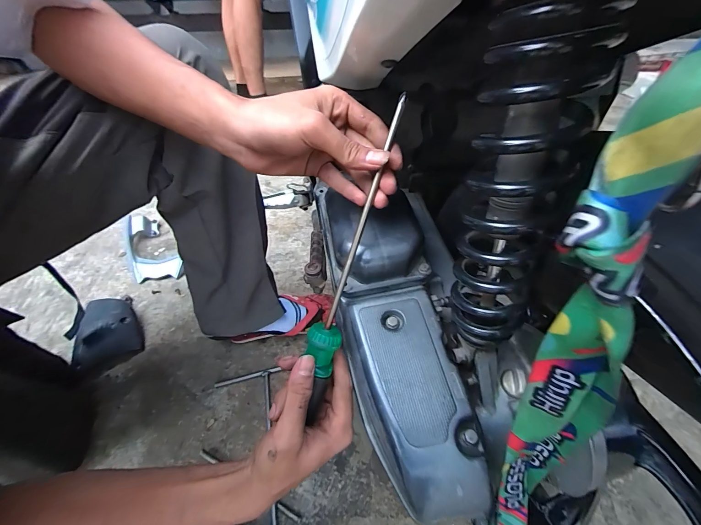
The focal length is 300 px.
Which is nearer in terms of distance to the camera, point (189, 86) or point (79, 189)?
point (189, 86)

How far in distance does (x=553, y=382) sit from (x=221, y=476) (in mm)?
278

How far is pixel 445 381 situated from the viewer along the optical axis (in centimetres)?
22.4

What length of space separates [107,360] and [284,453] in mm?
599

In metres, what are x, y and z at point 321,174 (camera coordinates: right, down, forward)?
(-0.025, -0.078, 0.262)

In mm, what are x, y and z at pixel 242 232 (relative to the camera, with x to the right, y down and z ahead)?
(-175, -50, 484)

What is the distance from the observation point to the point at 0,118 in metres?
0.298

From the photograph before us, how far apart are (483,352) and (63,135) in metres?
0.464

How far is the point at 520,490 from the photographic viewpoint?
0.621ft

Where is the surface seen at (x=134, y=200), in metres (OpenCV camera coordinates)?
(-0.284, -0.083, 0.394)

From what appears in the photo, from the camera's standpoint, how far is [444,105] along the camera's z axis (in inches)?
11.10

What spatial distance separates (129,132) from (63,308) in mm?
641

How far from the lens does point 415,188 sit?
1.283 feet

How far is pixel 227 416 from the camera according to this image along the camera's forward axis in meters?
0.550

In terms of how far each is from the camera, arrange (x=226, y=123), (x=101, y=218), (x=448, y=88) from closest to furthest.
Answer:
(x=226, y=123) → (x=448, y=88) → (x=101, y=218)

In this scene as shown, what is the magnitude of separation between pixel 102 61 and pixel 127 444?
58.2cm

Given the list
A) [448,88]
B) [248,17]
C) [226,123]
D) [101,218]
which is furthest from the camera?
[248,17]

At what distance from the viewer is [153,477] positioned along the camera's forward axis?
268 mm

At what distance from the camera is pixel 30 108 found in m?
0.308

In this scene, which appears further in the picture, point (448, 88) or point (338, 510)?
point (338, 510)

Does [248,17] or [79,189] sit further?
[248,17]

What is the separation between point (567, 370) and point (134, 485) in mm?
342

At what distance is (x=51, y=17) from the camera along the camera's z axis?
0.845 ft
